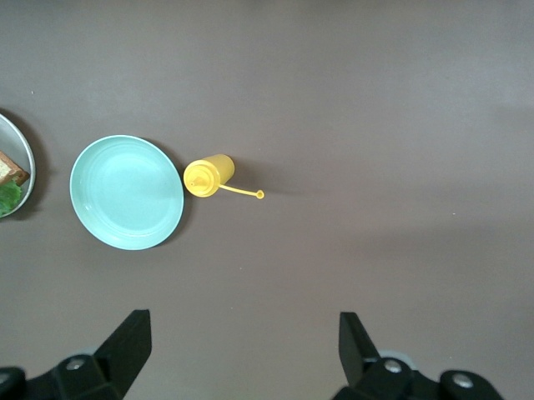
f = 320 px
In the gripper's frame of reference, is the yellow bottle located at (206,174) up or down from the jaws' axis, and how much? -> up by 6.5cm
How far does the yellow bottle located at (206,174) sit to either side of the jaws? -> left by 6.4cm
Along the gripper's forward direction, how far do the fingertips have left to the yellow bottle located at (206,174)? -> 24.6cm
